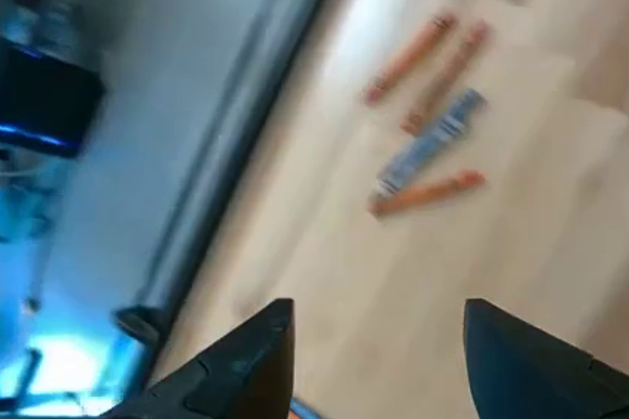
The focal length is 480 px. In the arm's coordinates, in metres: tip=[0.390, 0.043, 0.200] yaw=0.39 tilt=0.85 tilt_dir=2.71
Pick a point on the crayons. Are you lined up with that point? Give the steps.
Crayons: at (427, 134)
Where the gripper would land if lowered vertically: (587, 341)
Gap right in the image ≈ -0.088 m
Gap up in the image ≈ 0.147 m
Image right, in the arm's axes = (cos(yaw), sin(yaw)) = (cos(0.39), sin(0.39)) = (0.925, 0.380)
Image up, in the arm's axes = (-sin(yaw), cos(yaw)) = (-0.380, 0.925)
Move = gap right × image right + gap up × image up = -0.088 × (0.925, 0.380) + 0.147 × (-0.380, 0.925) = (-0.137, 0.103) m
New position = tip + move = (0.390, 0.043) + (-0.137, 0.103) = (0.253, 0.146) m
Length of the move = √((-0.137)² + 0.103²) = 0.171 m
Lined up (within 0.02 m)? 0.171 ≥ 0.02, so no
